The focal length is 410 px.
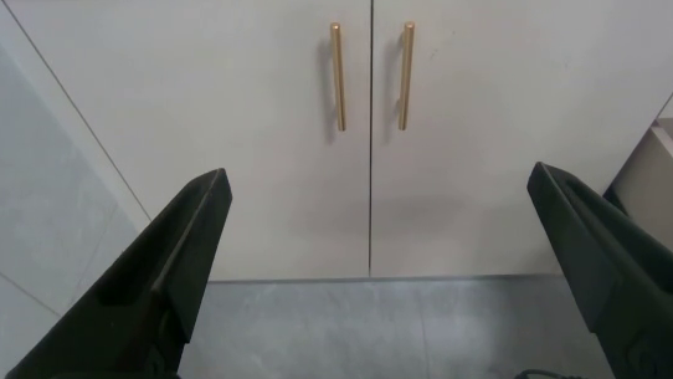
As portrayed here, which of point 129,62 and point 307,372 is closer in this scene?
point 129,62

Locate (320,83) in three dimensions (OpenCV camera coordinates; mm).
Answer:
(-19, -128, 498)

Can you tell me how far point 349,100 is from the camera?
0.518 m

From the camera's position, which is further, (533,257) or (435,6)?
(533,257)

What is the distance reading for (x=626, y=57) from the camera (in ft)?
1.550

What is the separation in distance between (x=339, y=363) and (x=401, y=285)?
0.765 ft

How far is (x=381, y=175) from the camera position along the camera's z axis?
0.627m

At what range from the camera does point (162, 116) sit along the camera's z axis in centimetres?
53.3

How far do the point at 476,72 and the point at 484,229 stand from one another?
0.351 meters

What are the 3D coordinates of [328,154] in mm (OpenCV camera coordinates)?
(-11, -50, 592)

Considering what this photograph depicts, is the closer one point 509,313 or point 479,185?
point 479,185

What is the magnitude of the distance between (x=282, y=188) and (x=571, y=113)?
430 millimetres

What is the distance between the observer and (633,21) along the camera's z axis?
1.438 ft

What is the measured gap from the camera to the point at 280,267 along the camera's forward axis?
32.38 inches

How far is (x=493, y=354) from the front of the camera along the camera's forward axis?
0.847m

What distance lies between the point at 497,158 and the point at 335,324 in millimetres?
517

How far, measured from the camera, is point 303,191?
0.653 metres

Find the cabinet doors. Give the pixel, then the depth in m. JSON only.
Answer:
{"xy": [266, 143], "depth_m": 0.572}
